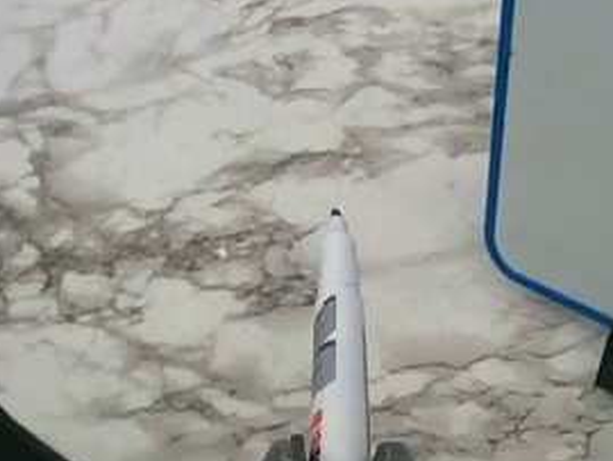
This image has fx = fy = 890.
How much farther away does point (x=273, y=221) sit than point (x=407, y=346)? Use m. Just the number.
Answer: 0.080
